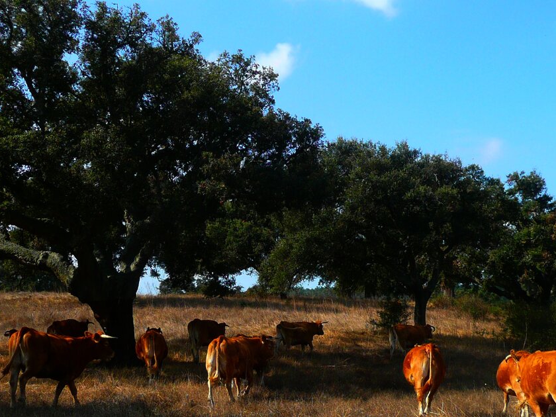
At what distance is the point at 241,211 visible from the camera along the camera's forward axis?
19.2 m

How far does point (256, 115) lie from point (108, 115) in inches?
155

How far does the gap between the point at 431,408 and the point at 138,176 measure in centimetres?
898

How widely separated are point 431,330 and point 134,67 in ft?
47.5

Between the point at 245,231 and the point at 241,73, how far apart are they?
71.3 feet

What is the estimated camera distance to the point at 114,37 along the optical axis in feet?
53.3

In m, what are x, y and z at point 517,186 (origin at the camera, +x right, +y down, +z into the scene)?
(14.71, -1.32, 38.27)

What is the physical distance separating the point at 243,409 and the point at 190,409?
102cm

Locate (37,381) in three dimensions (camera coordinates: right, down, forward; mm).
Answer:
(-5726, 4128, 15345)

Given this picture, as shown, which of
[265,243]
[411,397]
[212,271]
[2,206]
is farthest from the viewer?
[265,243]

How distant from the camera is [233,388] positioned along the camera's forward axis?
15.3m

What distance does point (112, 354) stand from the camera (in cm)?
1462

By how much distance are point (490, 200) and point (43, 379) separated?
18990 millimetres

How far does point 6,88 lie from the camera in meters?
16.2

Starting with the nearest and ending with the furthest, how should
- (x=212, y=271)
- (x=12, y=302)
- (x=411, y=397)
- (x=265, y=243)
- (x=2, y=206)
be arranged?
(x=411, y=397) → (x=2, y=206) → (x=212, y=271) → (x=12, y=302) → (x=265, y=243)

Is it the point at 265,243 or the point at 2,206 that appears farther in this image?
the point at 265,243

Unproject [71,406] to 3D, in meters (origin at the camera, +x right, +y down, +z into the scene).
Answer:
(-3.93, 3.79, 12.27)

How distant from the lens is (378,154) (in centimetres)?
2632

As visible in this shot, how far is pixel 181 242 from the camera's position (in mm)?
18829

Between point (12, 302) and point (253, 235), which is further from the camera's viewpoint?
point (253, 235)

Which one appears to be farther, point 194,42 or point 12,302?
point 12,302

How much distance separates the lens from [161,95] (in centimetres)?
1690

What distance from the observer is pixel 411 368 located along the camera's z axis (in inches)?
489
